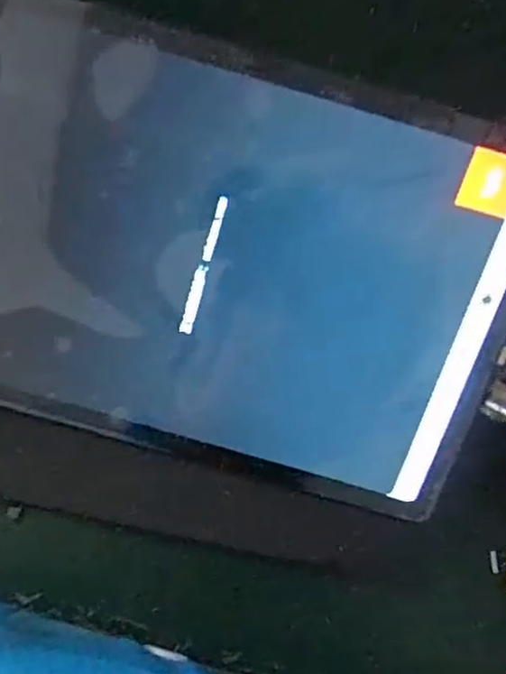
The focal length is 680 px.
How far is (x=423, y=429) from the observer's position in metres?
0.284

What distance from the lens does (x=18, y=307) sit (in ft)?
0.878

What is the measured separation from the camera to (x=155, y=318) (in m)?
0.270

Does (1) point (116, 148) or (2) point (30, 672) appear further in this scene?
(1) point (116, 148)

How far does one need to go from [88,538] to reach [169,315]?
108 millimetres

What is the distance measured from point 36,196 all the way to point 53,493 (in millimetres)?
127

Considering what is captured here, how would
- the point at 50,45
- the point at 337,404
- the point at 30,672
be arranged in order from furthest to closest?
1. the point at 337,404
2. the point at 50,45
3. the point at 30,672

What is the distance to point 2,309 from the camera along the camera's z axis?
0.877 ft

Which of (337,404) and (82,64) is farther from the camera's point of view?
(337,404)

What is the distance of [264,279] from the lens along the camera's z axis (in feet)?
0.901

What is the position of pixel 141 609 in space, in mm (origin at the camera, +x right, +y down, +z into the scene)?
(-50, 123, 288)

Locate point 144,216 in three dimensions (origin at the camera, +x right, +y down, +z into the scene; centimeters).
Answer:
(-4.2, -4.5, 26.4)

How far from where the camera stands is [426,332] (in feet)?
0.917

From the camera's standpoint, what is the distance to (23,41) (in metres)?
0.254

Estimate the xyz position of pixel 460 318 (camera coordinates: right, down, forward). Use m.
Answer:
(0.079, -0.005, 0.278)

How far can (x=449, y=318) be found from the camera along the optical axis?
0.915 ft

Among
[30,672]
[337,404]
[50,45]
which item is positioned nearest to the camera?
[30,672]

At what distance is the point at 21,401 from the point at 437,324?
6.73 inches

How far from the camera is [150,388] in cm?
27.5

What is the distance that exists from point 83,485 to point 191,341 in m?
0.084

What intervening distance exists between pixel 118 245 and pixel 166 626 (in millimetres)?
167

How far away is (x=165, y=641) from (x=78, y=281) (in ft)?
0.533
